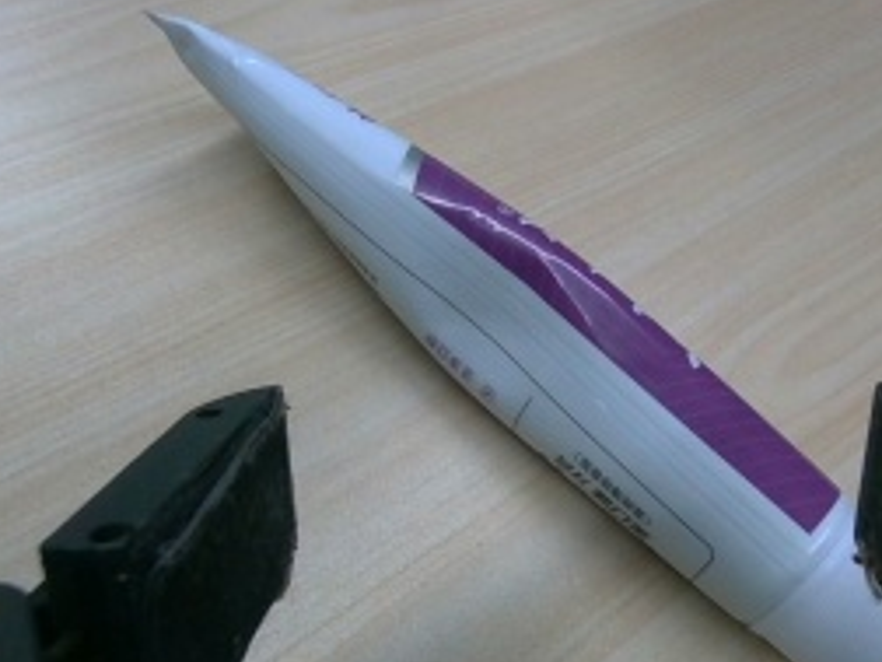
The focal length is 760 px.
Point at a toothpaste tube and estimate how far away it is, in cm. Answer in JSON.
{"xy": [582, 376], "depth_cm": 13.9}
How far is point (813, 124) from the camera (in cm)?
24.6
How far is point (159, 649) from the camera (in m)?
0.064
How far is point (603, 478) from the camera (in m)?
0.138
